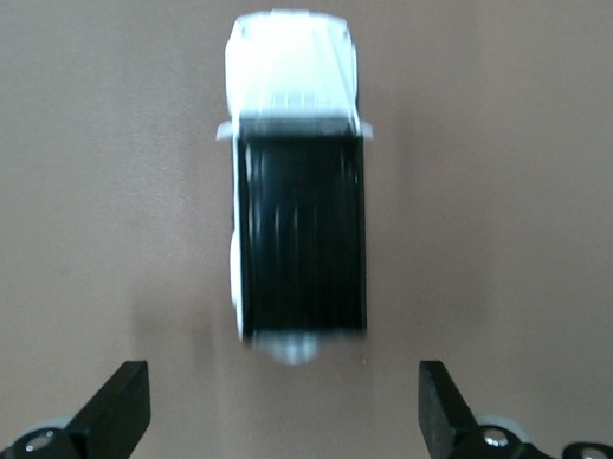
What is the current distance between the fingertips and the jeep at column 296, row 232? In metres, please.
0.059 m

